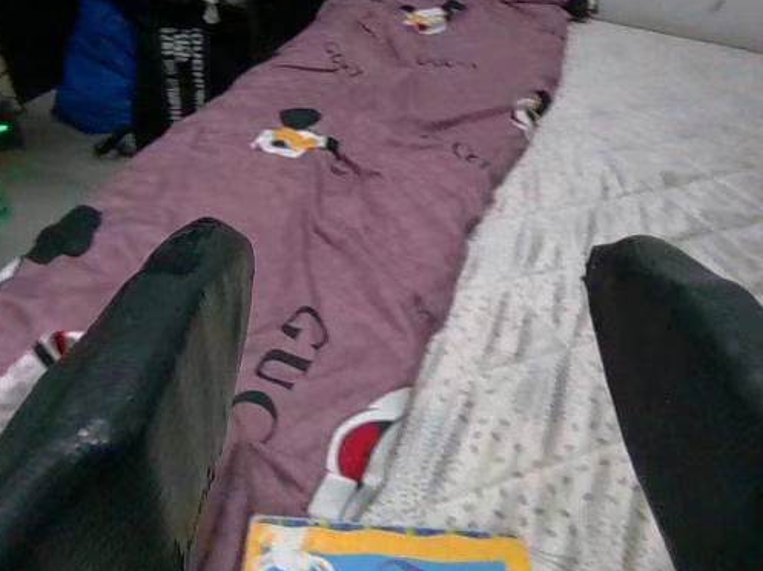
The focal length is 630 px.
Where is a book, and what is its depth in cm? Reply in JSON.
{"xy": [386, 562], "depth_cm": 40.8}
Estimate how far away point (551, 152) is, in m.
0.851
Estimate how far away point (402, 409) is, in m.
0.487
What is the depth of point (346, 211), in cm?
67.2
